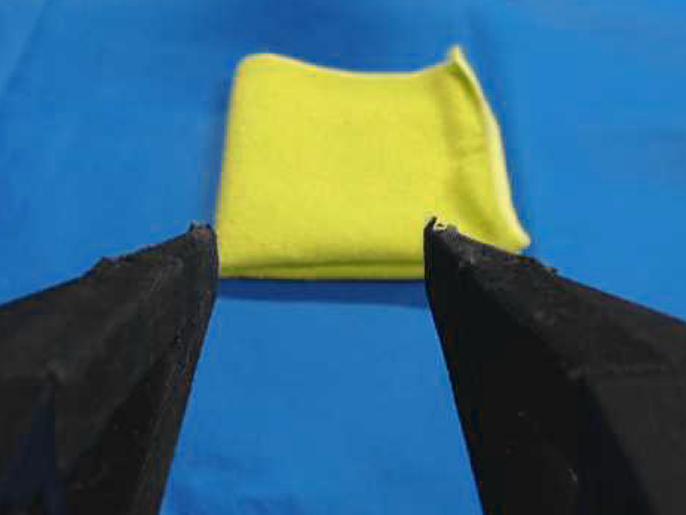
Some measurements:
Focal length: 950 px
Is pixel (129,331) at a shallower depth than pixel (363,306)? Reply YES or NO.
YES
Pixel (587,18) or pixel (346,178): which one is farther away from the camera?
pixel (587,18)
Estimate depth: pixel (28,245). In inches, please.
approx. 17.7 inches
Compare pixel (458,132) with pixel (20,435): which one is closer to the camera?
pixel (20,435)
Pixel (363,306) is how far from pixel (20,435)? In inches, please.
approx. 14.0 inches
